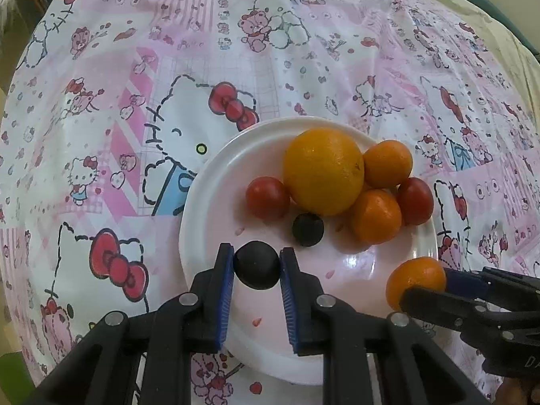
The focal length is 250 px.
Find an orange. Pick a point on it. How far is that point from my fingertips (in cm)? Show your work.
Where the fingertips would meet: pixel (254, 255), depth ≈ 13.1 cm
Orange: pixel (323, 166), depth ≈ 14.8 cm
Ahead = object depth - fingertip depth = 14.8 - 13.1 = 1.7 cm
Right of the fingertips ≈ 4.3 cm
Down from the fingertips ≈ -5.0 cm
Straight-line distance = sqrt(ahead^2 + right^2 + down^2) = sqrt(1.7^2 + 4.3^2 + (-5.0)^2) = 6.8 cm
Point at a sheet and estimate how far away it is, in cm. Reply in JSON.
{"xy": [327, 36], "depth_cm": 28.1}
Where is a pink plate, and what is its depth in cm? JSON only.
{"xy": [352, 273], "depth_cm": 17.1}
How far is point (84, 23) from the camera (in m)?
0.193
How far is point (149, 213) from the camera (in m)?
0.153
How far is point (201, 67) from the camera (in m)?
0.215
